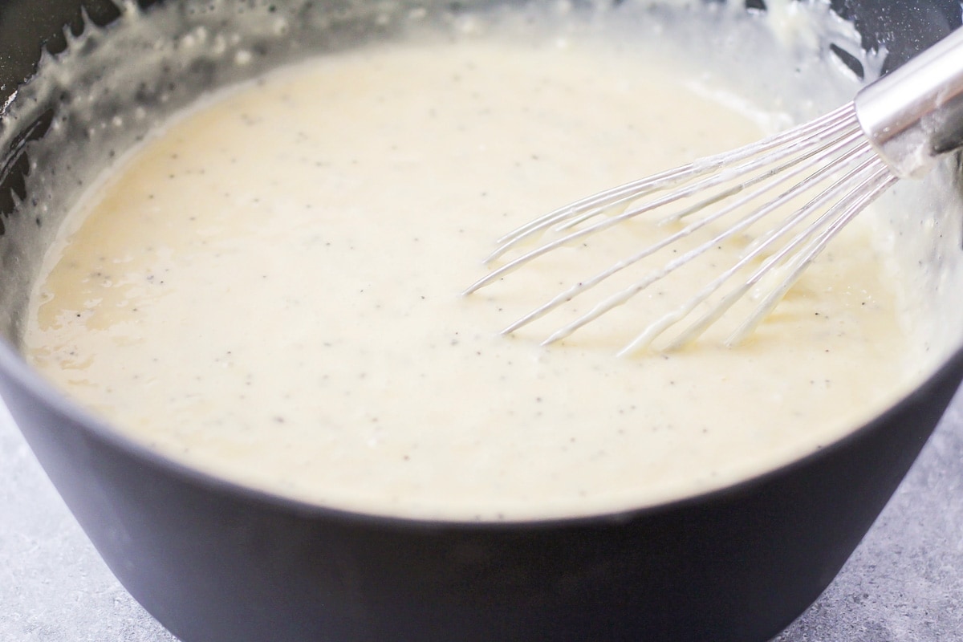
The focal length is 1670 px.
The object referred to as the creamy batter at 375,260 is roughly 215 millimetres long.
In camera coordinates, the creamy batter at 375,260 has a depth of 434 millimetres.
